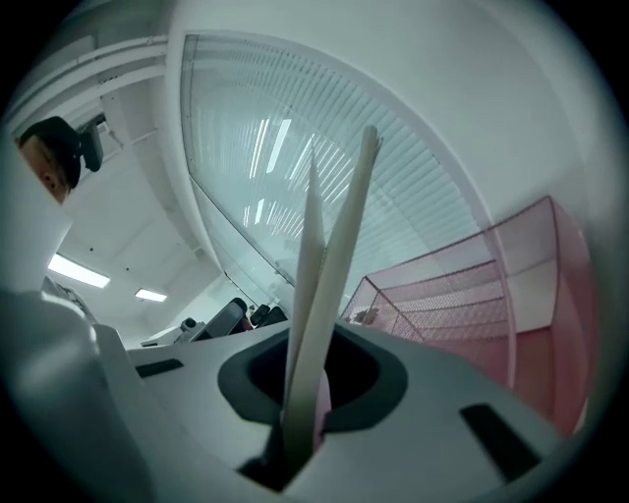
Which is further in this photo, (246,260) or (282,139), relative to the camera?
(246,260)

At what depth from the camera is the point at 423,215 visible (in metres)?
0.323

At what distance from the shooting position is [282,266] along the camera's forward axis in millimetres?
1007

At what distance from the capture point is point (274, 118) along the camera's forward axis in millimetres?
361

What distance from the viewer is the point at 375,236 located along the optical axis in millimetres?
450

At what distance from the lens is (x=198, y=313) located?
3.906 metres

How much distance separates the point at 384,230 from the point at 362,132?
0.272 meters

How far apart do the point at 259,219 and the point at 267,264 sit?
43.5cm

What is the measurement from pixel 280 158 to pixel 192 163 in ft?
3.237

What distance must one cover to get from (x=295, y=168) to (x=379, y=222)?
0.320 m

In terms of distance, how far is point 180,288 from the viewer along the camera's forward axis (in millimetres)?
3875

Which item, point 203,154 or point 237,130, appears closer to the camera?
point 237,130

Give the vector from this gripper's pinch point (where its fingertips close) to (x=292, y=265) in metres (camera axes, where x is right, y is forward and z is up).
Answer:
(-0.137, 0.802, -0.051)

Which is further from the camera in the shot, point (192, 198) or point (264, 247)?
point (192, 198)

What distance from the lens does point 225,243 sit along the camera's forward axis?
1.566 m

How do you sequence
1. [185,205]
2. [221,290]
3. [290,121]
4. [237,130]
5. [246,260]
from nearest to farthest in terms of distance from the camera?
[290,121] → [237,130] → [246,260] → [185,205] → [221,290]

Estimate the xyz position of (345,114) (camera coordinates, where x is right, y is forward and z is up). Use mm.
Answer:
(69, 272, 313)

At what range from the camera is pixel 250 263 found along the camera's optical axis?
1.435 metres

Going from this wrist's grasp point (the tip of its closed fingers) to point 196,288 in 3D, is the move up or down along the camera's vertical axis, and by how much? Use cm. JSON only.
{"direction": "down", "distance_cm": 127.1}

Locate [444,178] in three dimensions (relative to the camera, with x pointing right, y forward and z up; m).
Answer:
(0.275, 0.240, 0.151)

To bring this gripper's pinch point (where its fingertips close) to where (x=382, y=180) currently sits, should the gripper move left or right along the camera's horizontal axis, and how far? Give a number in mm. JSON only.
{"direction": "right", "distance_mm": 175}

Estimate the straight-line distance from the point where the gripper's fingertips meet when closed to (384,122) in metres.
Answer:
0.381

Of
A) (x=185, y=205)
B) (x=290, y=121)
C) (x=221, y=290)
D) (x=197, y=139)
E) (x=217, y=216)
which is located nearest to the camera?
(x=290, y=121)

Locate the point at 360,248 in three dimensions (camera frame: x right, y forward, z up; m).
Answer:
(0.159, 0.518, 0.003)

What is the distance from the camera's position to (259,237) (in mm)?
915

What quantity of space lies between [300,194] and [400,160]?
0.340m

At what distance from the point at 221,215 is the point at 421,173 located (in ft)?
4.165
